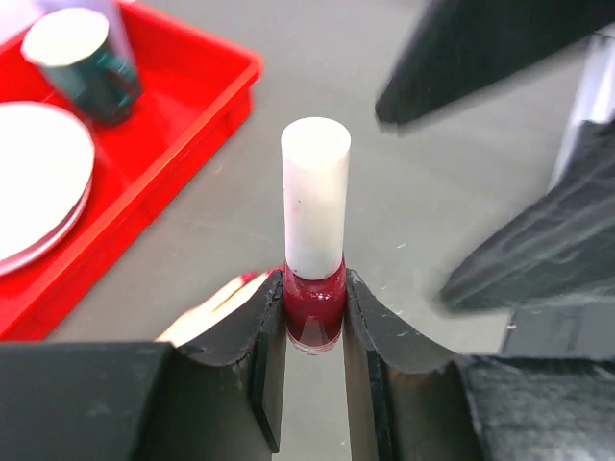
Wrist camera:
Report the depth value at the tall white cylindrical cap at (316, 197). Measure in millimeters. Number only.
82

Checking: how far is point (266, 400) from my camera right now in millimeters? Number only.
87

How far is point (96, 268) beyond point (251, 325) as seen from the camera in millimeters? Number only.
291

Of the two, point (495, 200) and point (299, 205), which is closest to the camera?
point (299, 205)

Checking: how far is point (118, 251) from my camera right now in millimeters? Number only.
402

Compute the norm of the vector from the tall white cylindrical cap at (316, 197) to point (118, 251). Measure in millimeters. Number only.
384

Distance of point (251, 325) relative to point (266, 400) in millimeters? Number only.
18

